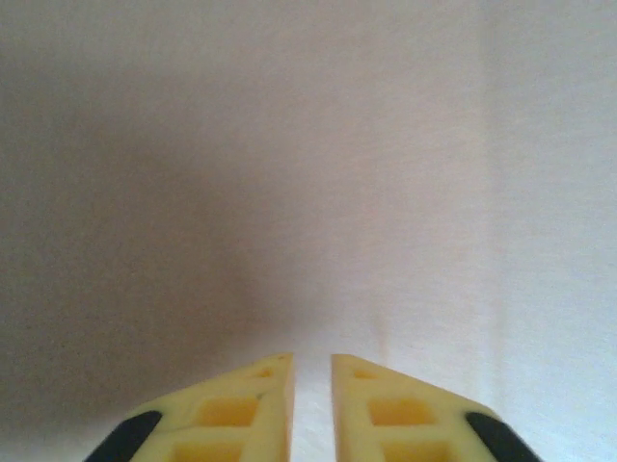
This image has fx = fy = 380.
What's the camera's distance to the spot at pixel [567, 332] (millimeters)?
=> 165 millimeters.
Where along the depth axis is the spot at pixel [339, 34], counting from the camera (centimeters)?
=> 13.7 centimeters.
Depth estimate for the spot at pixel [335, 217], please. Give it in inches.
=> 5.3 inches.
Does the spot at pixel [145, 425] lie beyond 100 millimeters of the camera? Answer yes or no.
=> No.
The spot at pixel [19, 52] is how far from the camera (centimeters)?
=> 10.7 centimeters.
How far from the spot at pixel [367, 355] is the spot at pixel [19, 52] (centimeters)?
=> 14.3 centimeters.
